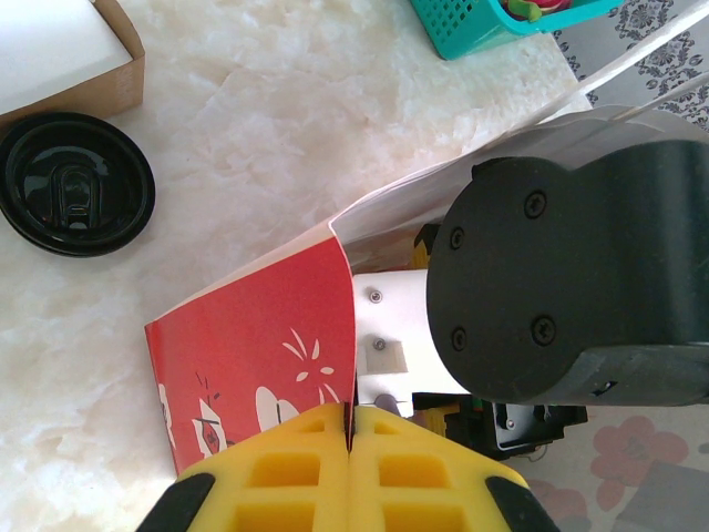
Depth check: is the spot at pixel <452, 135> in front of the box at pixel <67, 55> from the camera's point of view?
No.
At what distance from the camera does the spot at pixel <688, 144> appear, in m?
0.074 m.
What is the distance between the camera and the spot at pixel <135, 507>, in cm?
28.3 cm.
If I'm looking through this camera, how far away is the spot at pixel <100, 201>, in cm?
29.2 cm.
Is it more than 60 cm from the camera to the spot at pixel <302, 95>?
No.
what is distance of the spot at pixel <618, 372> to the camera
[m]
0.089 m.
